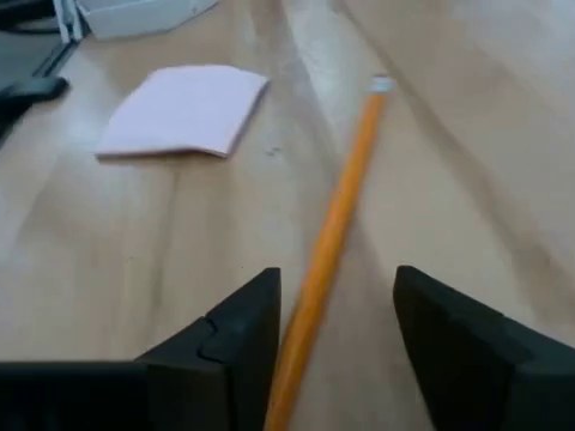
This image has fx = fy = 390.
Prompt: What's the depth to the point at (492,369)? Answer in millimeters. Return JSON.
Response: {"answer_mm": 61}

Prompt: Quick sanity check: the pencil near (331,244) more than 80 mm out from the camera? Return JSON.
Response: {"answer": true}

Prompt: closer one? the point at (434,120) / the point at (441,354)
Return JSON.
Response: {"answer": "point at (441,354)"}

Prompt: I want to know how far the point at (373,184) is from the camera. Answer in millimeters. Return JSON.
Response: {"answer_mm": 141}

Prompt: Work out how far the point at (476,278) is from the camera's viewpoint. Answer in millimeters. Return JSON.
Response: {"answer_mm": 111}

